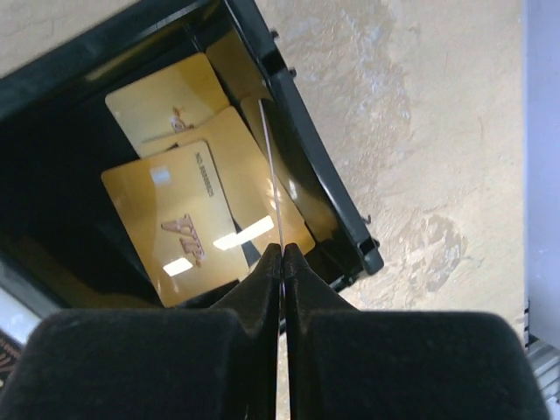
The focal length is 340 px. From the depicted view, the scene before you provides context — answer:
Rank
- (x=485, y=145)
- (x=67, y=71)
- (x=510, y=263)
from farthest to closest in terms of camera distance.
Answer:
(x=510, y=263) → (x=485, y=145) → (x=67, y=71)

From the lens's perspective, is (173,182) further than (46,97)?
Yes

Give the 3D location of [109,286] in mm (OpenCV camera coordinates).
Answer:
(-86, 35, 167)

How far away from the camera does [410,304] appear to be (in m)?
0.298

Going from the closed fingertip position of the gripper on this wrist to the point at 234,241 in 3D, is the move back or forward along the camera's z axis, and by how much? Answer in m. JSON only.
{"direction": "forward", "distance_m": 0.054}

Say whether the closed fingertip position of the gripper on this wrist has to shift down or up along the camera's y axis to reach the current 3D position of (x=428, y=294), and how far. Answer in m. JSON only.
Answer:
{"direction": "down", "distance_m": 0.055}

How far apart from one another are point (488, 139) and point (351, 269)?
17.5 cm

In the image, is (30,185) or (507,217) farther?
(507,217)

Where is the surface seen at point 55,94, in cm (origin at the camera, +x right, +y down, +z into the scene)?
(-6.8, -3.6, 10.1)

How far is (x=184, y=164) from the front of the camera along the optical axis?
7.05 inches

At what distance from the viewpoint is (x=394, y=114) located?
9.18 inches

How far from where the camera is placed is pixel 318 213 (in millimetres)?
176

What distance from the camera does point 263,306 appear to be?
0.267 feet

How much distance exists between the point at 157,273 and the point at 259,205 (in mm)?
69

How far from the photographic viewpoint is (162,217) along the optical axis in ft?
0.602

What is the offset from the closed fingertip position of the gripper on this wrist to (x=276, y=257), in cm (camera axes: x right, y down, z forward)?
(-0.2, 0.0, -2.4)

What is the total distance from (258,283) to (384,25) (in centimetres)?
19.0

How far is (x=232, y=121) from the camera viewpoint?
183 mm

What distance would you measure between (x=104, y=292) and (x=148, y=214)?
0.044m

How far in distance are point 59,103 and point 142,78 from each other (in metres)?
0.051

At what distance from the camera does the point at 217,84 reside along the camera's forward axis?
17.7 centimetres

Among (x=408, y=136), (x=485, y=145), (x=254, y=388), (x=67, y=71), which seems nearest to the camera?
(x=254, y=388)

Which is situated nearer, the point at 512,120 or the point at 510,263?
the point at 512,120

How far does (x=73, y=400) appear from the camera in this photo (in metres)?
0.030

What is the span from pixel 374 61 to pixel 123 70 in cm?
14.7

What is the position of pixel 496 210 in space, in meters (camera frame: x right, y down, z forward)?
(0.186, -0.004, 0.301)

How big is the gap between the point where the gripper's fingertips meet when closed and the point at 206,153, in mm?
71
